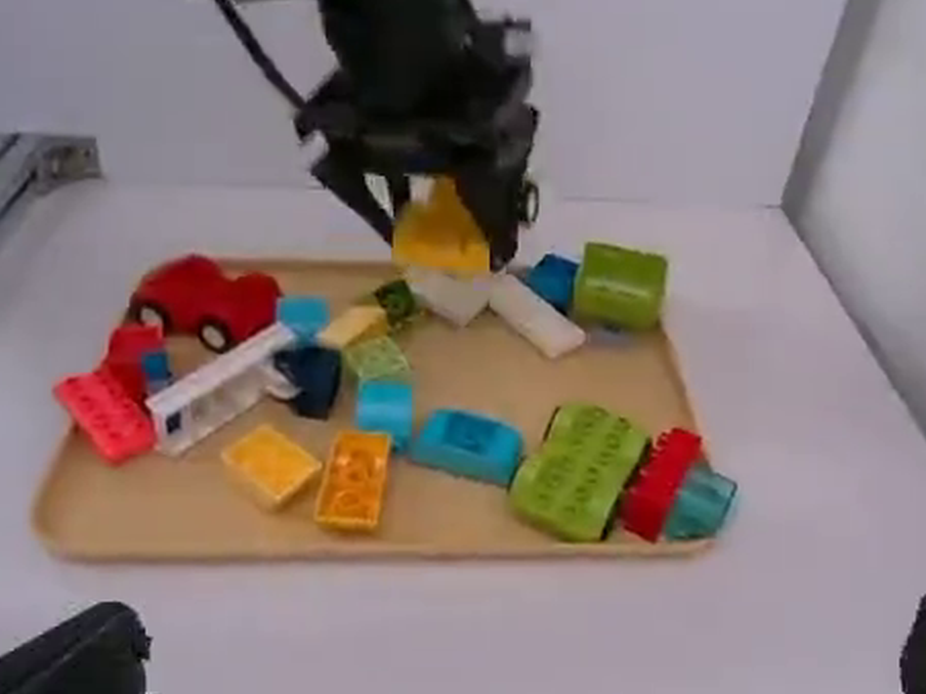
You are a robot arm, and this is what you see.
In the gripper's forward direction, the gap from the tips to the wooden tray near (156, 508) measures 28.4 cm.
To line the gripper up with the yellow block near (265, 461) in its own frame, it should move 14.6 cm left and 17.7 cm down.
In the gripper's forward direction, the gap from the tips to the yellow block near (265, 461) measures 30.1 cm.
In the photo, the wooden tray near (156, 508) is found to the left of the gripper.
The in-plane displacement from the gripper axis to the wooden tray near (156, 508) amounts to 20.3 cm left and 19.6 cm down.
